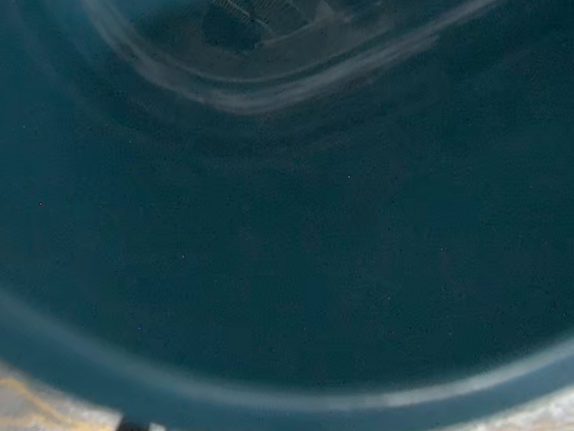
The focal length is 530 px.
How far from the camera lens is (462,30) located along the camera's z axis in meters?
0.10

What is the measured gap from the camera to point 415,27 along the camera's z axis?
100 mm

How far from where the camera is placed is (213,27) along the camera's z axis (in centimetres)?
9.2

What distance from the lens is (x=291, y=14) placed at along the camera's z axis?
0.09 m

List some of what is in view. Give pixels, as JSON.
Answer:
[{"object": "storage box", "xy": [207, 230]}]

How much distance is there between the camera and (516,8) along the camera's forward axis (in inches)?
3.89

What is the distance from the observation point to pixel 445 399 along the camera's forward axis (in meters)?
0.05

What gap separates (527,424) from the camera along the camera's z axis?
0.492ft
